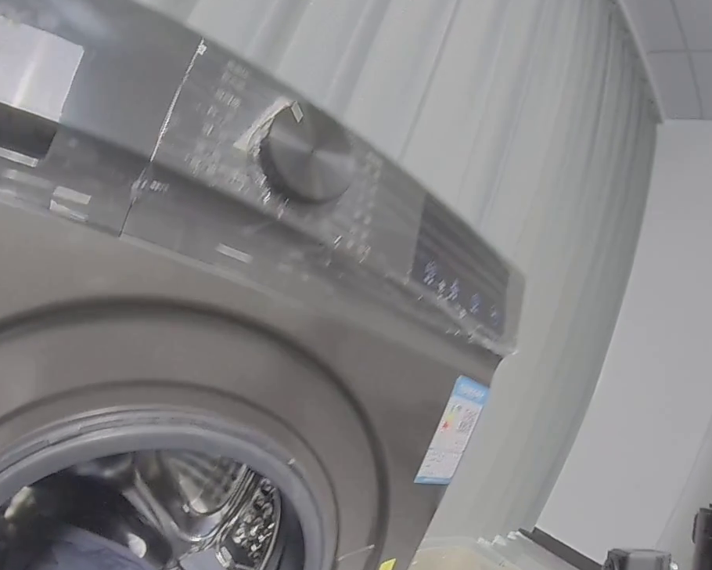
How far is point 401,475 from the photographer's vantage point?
0.345m

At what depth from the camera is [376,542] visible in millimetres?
345

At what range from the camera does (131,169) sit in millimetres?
184

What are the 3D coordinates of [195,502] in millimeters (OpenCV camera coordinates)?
(-251, 333, 540)

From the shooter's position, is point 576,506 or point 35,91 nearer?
point 35,91

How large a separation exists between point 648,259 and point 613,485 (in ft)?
4.338

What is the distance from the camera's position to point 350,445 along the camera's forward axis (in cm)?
30.8

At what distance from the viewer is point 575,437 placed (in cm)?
213.7

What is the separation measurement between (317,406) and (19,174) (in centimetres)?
23.3

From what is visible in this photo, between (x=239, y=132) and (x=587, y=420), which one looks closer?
(x=239, y=132)

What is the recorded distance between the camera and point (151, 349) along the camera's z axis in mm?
211

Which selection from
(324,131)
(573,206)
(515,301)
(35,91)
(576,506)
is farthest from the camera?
(576,506)

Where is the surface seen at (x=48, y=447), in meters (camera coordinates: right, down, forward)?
(-0.168, 0.080, 0.170)

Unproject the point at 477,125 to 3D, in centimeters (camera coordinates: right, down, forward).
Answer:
(35.5, -47.5, 118.9)

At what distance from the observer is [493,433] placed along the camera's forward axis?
59.84 inches

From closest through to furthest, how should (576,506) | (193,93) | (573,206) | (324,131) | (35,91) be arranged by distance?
1. (35,91)
2. (193,93)
3. (324,131)
4. (573,206)
5. (576,506)

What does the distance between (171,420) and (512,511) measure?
2.149 m

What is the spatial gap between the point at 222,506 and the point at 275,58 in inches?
33.98

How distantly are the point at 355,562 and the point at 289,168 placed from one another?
0.350m

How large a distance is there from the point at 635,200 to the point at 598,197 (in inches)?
24.68

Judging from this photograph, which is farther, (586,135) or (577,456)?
(577,456)

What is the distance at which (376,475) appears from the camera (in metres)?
0.330

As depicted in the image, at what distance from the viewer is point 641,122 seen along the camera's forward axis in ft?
7.226
